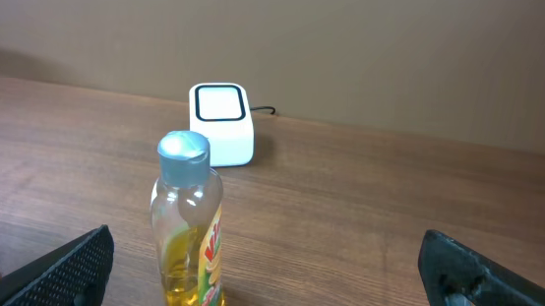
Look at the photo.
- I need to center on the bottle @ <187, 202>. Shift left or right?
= left
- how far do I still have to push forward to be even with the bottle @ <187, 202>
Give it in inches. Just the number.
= 3.4
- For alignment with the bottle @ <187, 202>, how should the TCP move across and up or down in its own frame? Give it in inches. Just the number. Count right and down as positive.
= -1.9, 2.0
